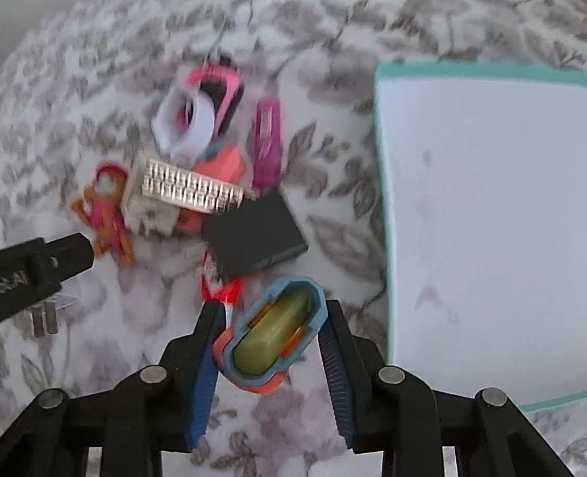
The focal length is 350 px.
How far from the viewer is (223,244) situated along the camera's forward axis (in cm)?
18.8

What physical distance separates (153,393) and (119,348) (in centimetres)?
18.7

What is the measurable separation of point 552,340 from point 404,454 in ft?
0.59

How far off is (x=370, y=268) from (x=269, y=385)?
131 mm

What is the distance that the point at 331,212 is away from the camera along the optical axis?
0.23 metres

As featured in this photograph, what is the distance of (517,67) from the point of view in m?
0.20

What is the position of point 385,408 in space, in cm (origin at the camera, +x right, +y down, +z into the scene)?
(2.2, 3.9, 7.3)

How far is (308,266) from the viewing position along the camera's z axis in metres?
0.22

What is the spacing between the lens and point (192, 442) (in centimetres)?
6.6

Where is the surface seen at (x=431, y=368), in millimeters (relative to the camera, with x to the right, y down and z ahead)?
(80, 75, 181)

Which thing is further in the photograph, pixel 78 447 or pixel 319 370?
pixel 319 370

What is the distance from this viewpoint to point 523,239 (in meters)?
0.19

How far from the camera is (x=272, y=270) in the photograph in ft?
0.73

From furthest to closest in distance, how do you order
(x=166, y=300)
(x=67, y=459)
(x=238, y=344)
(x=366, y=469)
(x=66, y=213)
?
(x=66, y=213)
(x=166, y=300)
(x=366, y=469)
(x=238, y=344)
(x=67, y=459)

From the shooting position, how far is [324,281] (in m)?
0.21

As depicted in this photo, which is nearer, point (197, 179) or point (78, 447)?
point (78, 447)

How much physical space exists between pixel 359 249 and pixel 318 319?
123 mm

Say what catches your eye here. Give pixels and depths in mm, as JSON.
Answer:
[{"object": "blue-and-orange toy", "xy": [273, 334], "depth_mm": 96}]
